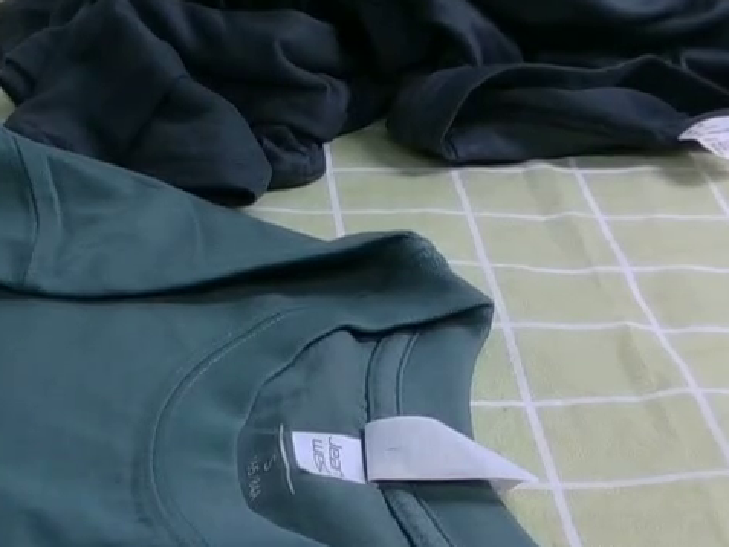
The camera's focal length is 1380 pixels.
1. What's the z-distance of the point at 71,353 from the camera?
around 41.3 cm
2. Camera distance of the point at 552,263?
around 48.6 cm
3. What's the distance to the point at 381,182 from the camera position?
around 53.4 cm
4. whats closer to the camera the point at 71,436 or the point at 382,315
the point at 71,436
5. How far into the scene is the point at 579,277, counting from the camera?
around 48.0 cm
6. What's the depth to the point at 657,281?
around 47.9 cm
7. Give an estimate of the distance between the point at 71,353 and the point at 381,182.
around 16.4 cm
